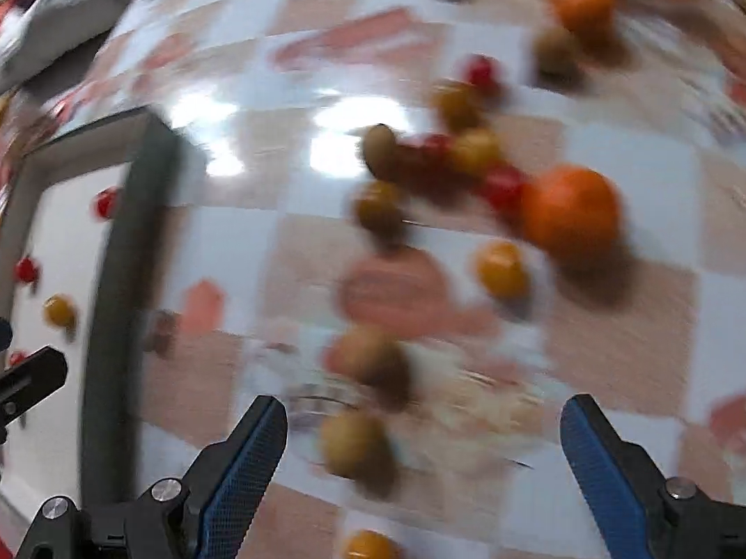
Input: Looking from the camera, on which side of the yellow-orange tomato located at x=500, y=266 would you find the yellow cherry tomato located at x=372, y=555, right or left?
Output: left
Input: In image coordinates where y increases downward, which object has the smaller y value: the yellow-orange tomato located at x=500, y=266 or the yellow cherry tomato located at x=372, y=555?
Output: the yellow-orange tomato
Input: If this picture were rotated 180 degrees, would the yellow cherry tomato located at x=372, y=555 end up to the right or left of the yellow-orange tomato located at x=500, y=266?
Output: right
